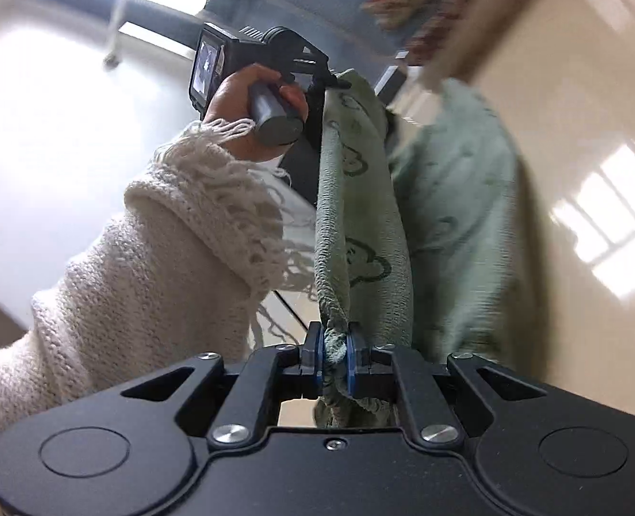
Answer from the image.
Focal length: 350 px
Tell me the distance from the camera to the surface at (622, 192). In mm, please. 119mm
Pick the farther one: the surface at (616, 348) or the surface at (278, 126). the surface at (278, 126)
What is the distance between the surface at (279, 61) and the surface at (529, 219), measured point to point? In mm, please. 283mm
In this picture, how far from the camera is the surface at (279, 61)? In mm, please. 327mm
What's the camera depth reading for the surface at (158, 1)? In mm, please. 768mm
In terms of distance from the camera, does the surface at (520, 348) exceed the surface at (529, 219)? no
